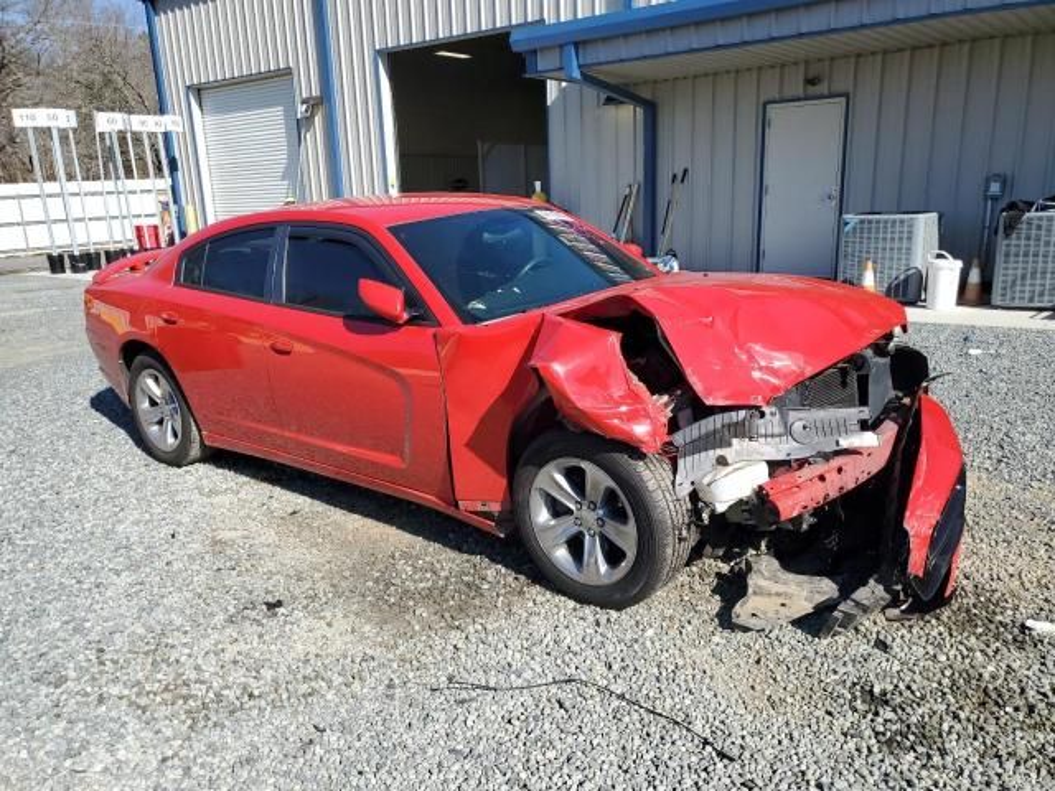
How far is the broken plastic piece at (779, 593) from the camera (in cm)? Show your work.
Opposite edges: (739, 599), (838, 599)
Physical span ≈ 36.6 cm
Apparent span = 838 - 739 = 99 px
Focal length ≈ 850 px
Depth = focal length × physical span / apparent span = 850 × 36.6 / 99 = 314.2 cm
